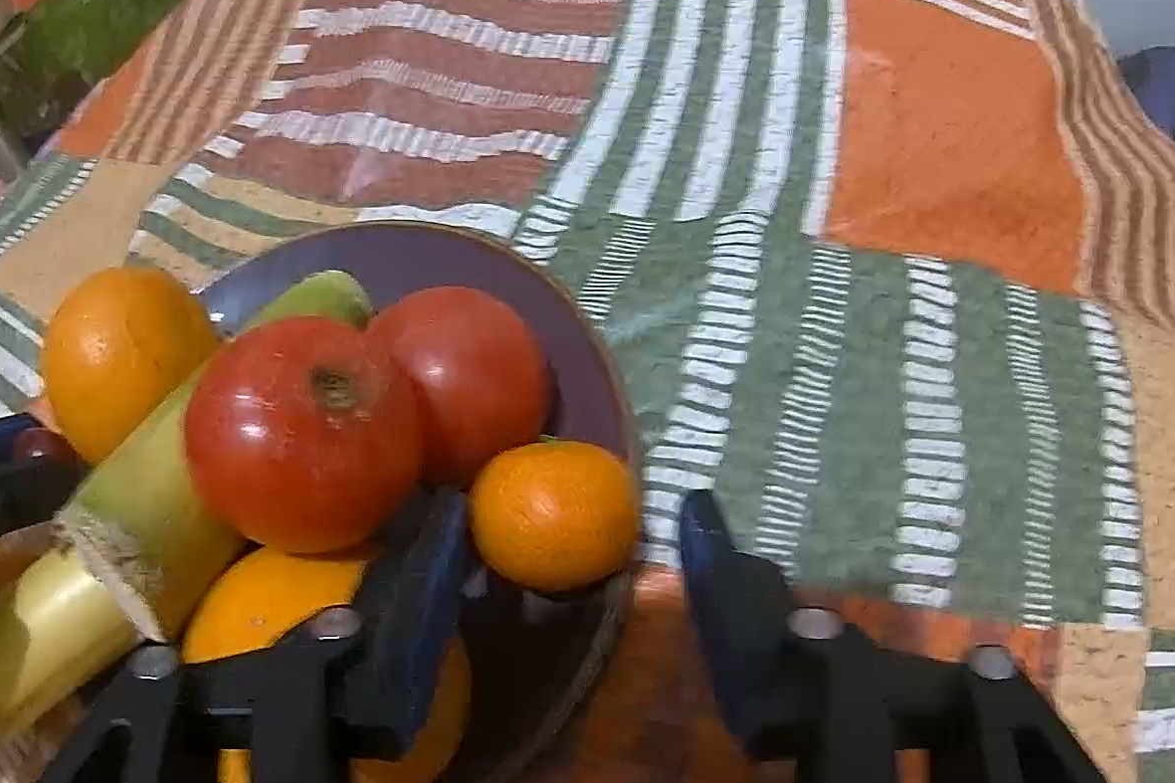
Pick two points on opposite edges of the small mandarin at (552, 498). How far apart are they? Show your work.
Real size ≈ 3.0 cm
Opposite edges: (547, 441), (562, 591)
Size in pixels = √((562 − 547)² + (591 − 441)²) = 151 px
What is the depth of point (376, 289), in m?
0.19
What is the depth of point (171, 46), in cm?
31.1
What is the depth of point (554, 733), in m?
0.12
